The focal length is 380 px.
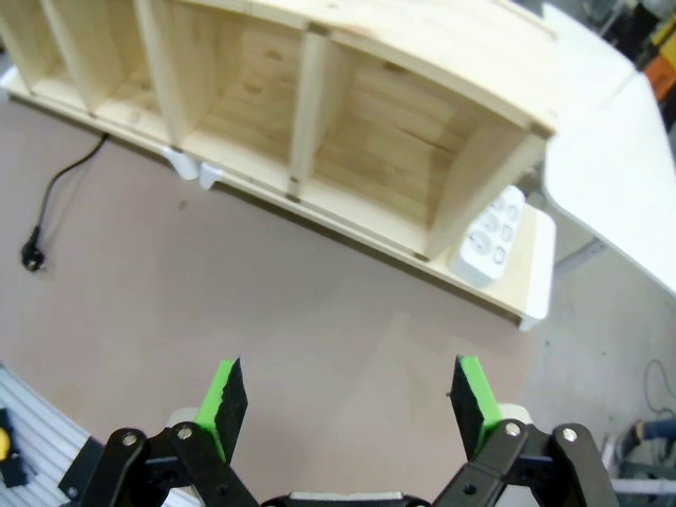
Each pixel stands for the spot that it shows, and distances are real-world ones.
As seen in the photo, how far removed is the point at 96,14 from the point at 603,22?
5348mm

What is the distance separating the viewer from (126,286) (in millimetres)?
478

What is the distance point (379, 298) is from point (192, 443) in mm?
462

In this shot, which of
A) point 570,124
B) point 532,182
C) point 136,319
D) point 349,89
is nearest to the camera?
point 136,319

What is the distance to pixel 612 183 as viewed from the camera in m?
0.788

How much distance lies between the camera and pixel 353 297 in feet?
1.755

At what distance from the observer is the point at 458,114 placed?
494 mm

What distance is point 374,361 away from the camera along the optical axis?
507 millimetres

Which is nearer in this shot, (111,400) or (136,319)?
(111,400)

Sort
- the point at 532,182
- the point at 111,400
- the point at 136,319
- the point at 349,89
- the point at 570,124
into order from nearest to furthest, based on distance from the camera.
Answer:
the point at 111,400 → the point at 136,319 → the point at 349,89 → the point at 570,124 → the point at 532,182

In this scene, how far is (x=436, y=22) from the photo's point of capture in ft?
0.919

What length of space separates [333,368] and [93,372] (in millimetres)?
328

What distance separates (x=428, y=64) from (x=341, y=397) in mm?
400

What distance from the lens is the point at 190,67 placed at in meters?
0.414

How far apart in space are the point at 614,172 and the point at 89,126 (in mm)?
1203

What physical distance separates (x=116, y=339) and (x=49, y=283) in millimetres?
149

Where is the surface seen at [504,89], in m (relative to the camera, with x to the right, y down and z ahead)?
(0.130, -0.135, 0.259)

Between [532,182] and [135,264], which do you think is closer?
[135,264]

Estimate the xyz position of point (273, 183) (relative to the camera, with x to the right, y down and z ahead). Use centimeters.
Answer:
(-8.7, -10.6, 50.1)

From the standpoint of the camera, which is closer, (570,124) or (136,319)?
(136,319)

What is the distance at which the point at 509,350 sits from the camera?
21.65 inches

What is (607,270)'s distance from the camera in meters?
1.855

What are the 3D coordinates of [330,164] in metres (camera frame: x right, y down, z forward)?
(-0.012, -0.138, 0.529)
